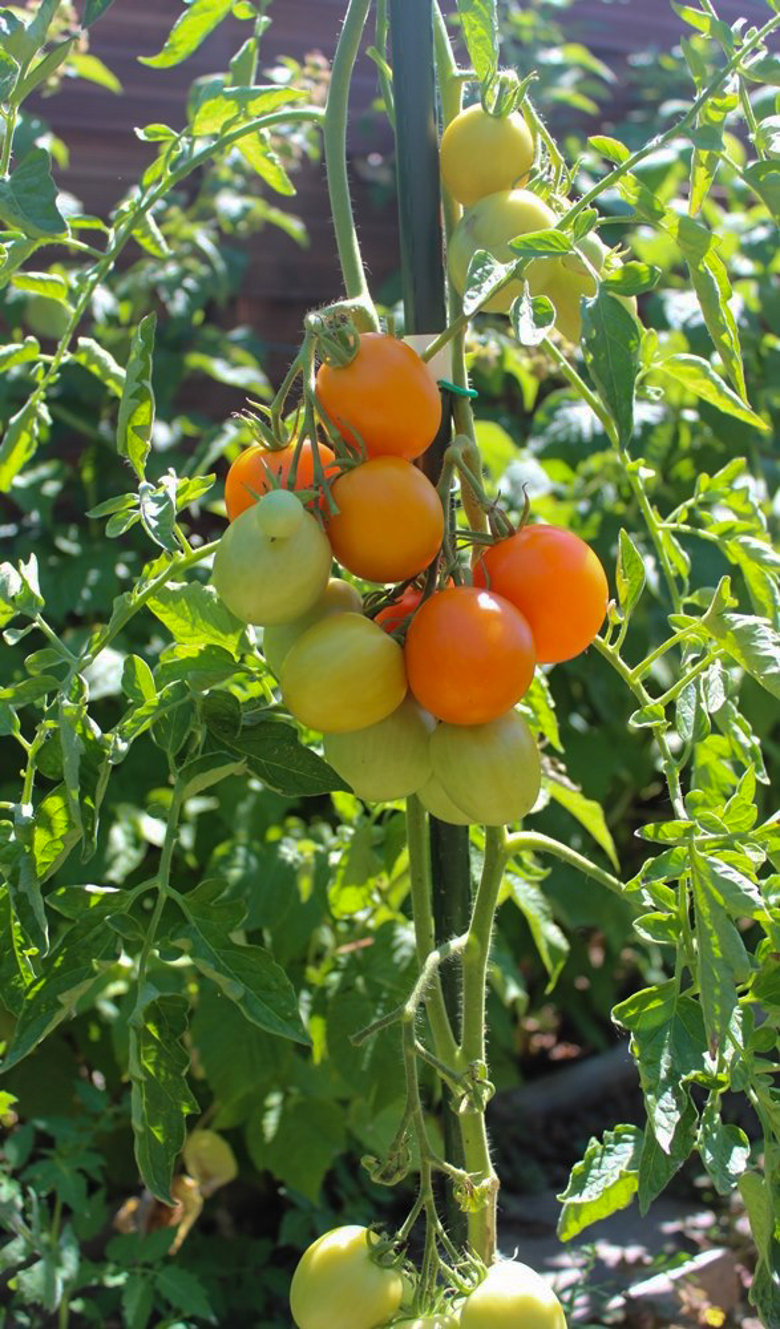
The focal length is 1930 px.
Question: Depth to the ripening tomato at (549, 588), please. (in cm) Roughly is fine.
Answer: The ripening tomato at (549, 588) sits about 82 cm away.

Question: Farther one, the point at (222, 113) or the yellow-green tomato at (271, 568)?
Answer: The point at (222, 113) is the farther one.

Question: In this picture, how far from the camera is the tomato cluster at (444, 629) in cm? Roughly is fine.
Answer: 79 cm or so.

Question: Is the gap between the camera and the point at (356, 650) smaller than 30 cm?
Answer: No

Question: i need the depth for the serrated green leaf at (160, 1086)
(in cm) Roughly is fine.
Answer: Looks like 87 cm.

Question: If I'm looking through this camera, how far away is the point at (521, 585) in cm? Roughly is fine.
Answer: Depth: 82 cm.

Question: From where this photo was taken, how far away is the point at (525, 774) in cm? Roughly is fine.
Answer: I'd say 81 cm.

